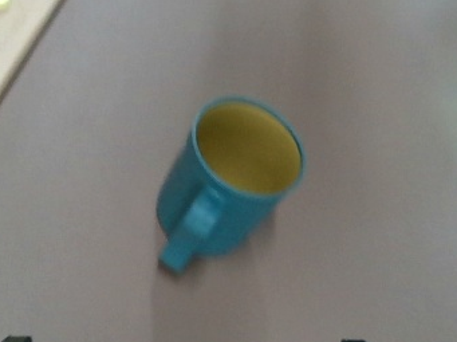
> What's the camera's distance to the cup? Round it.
38 cm.
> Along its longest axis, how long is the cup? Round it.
12 cm.
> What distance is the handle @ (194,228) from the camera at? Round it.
32 cm.
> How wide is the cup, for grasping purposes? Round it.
7 cm.
